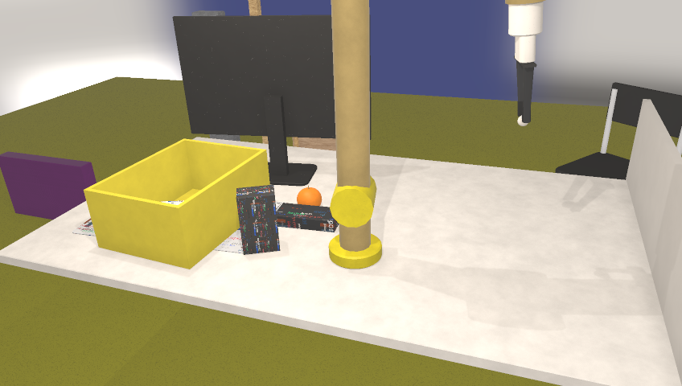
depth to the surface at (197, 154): 1.68m
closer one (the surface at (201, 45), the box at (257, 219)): the box at (257, 219)
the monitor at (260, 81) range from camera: 1.70m
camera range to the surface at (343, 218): 1.25m
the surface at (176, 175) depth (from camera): 1.66m
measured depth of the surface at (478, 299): 1.18m
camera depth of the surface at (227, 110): 1.77m
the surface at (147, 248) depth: 1.35m
